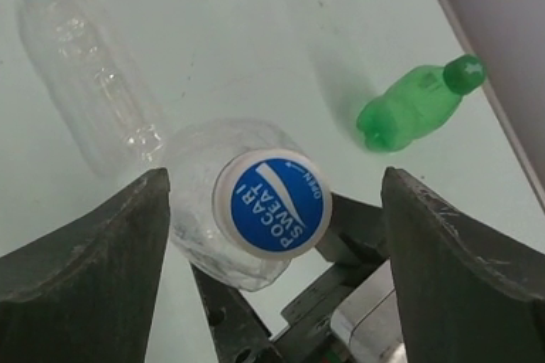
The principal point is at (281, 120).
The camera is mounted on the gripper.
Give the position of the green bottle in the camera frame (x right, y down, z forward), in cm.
12.6, -1.4, 51.9
